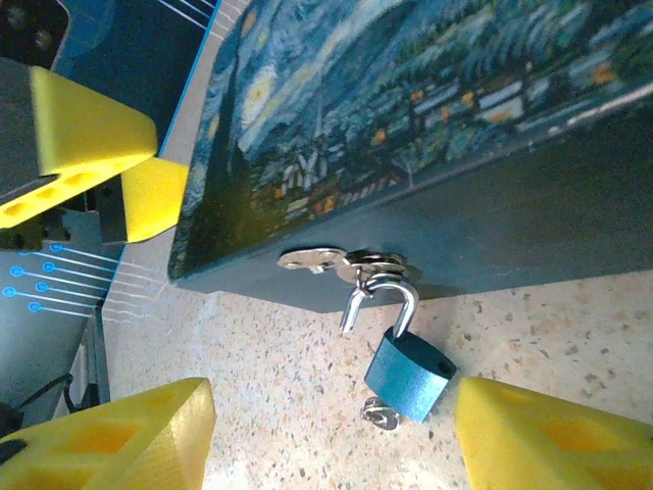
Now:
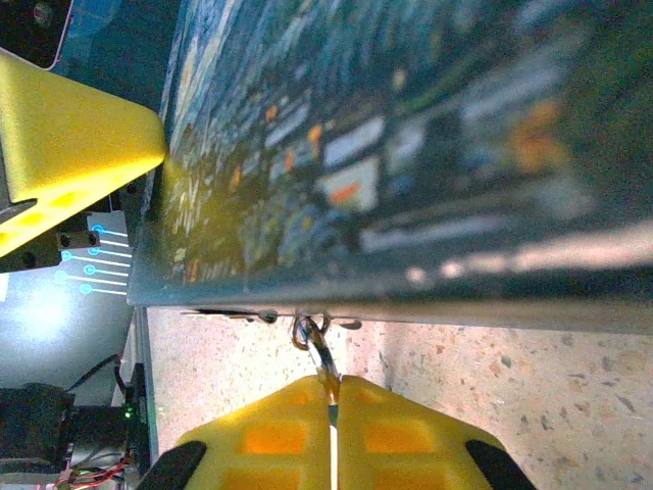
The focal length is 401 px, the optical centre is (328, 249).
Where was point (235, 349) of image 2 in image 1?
[219, 356]
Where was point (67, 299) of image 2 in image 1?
[13, 317]
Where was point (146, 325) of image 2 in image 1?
[101, 345]
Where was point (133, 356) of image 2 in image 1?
[82, 378]
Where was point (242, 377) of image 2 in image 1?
[227, 380]
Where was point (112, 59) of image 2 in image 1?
[94, 83]
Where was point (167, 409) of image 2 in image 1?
hidden
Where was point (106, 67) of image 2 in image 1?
hidden
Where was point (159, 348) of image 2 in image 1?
[120, 367]
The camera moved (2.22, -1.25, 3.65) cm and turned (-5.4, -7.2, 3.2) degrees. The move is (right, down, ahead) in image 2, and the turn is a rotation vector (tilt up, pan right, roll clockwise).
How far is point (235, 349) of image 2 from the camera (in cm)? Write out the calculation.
Same point in image 1: (219, 356)
Lens distortion: small
Without the rotation = (219, 356) rotated by (5.4, 7.2, -3.2) degrees = (278, 319)
Disparity in x = 278 - 235 = 43 px
Pixels from centre = 278 - 328 = -50 px
Depth = (focal length · move right - pixels from centre · move ahead) / disparity = (401 · 2.22 - (-50) · 3.65) / 43 = (890.22 - (-182.5)) / 43 = 1072.72 / 43 = 24.9 cm
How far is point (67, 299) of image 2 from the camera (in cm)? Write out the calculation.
Same point in image 1: (13, 317)
Lens distortion: small
Without the rotation = (13, 317) rotated by (5.4, 7.2, -3.2) degrees = (93, 289)
Disparity in x = 93 - 67 = 26 px
Pixels from centre = 93 - 328 = -235 px
Depth = (focal length · move right - pixels from centre · move ahead) / disparity = (401 · 2.22 - (-235) · 3.65) / 26 = (890.22 - (-857.75)) / 26 = 1747.97 / 26 = 67.2 cm
